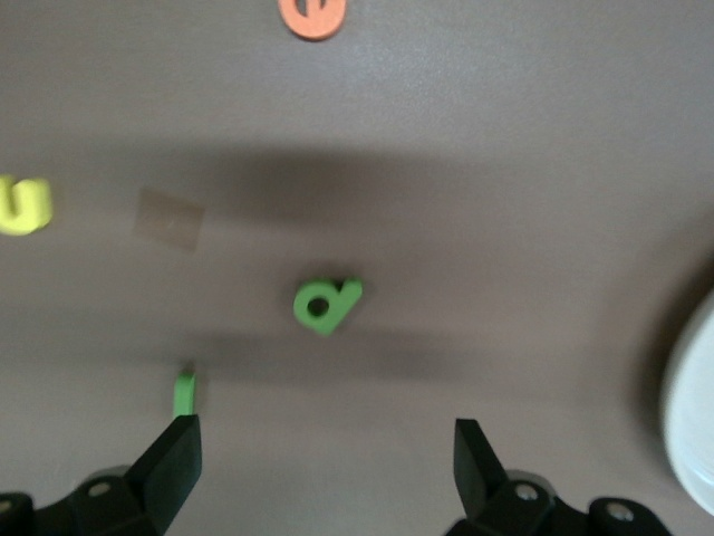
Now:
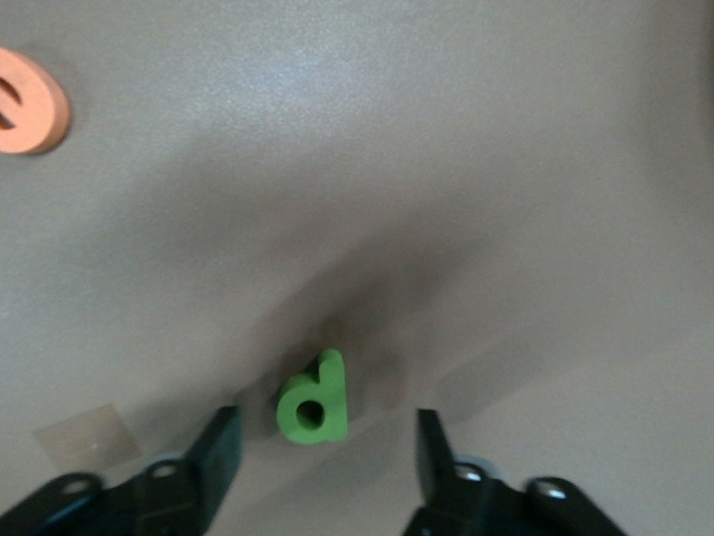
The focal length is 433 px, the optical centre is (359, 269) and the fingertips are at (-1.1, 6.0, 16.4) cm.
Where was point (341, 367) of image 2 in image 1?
[358, 295]
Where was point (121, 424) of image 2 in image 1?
[197, 225]
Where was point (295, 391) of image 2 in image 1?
[320, 288]
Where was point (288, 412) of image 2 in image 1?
[306, 297]
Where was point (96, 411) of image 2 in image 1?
[187, 204]
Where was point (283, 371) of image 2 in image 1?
[320, 269]
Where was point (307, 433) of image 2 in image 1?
[306, 316]
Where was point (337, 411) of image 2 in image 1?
[334, 317]
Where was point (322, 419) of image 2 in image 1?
[321, 315]
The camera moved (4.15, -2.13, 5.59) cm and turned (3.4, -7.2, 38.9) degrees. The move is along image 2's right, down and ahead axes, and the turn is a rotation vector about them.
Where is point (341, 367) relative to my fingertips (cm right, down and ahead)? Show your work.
Match in image 1: (358, 295)
Lens distortion: small
Without the rotation = (358, 295) rotated by (-3.4, 7.2, -38.9) degrees = (434, 296)
Disparity in x = 434 - 341 = 93 px
Pixels from centre = 434 - 359 = 75 px
Depth = (focal length * move right - pixels from centre * move ahead) / disparity = (433 * 4.15 - 75 * 5.59) / 93 = (1796.95 - 419.25) / 93 = 1377.7 / 93 = 14.8 cm
Right of the camera = (x - centre x) * depth / focal length = (341 - 359) * 14.8 / 433 = -0.6 cm
Down from the camera = (y - centre y) * depth / focal length = (367 - 269) * 14.8 / 433 = 3.3 cm
Offset = (right, down, depth) - fingertips = (-0.6, 3.3, 14.8) - (-1.1, 6.0, 16.4) = (0.5, -2.7, -1.6) cm
Between the fingers? no
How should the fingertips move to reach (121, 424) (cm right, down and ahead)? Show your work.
Match in image 1: (197, 225)
Lens distortion: small
Without the rotation = (197, 225) rotated by (-3.4, 7.2, -38.9) degrees = (269, 340)
Disparity in x = 269 - 121 = 148 px
Pixels from centre = 269 - 359 = -90 px
Depth = (focal length * move right - pixels from centre * move ahead) / disparity = (433 * 4.15 - (-90) * 5.59) / 148 = (1796.95 - (-503.1)) / 148 = 2300.05 / 148 = 15.5 cm
Right of the camera = (x - centre x) * depth / focal length = (121 - 359) * 15.5 / 433 = -8.5 cm
Down from the camera = (y - centre y) * depth / focal length = (424 - 269) * 15.5 / 433 = 5.5 cm
Offset = (right, down, depth) - fingertips = (-8.5, 5.5, 15.5) - (-1.1, 6.0, 16.4) = (-7.4, -0.5, -0.9) cm
Between the fingers? no
